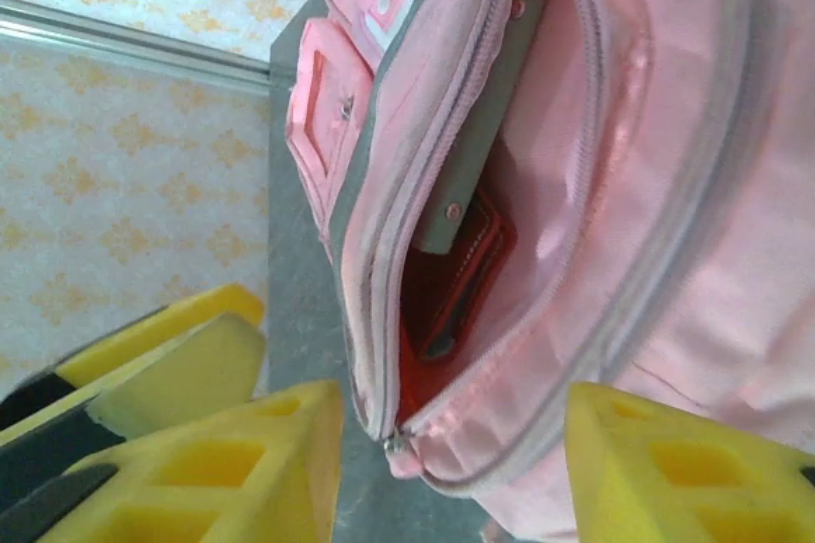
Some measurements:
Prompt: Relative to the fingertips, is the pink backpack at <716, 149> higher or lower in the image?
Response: higher

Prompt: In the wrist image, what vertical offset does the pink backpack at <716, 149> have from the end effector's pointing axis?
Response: up by 20mm

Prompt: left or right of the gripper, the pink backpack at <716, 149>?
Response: right

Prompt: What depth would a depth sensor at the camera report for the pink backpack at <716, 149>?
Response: ~151mm

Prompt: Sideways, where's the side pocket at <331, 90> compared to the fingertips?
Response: left by 87mm

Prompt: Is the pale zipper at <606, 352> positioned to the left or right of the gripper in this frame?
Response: right

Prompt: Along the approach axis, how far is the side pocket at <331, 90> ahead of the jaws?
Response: ~313mm

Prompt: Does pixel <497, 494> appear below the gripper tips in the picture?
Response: yes

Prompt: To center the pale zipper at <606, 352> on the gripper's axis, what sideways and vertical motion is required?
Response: right by 46mm; down by 42mm

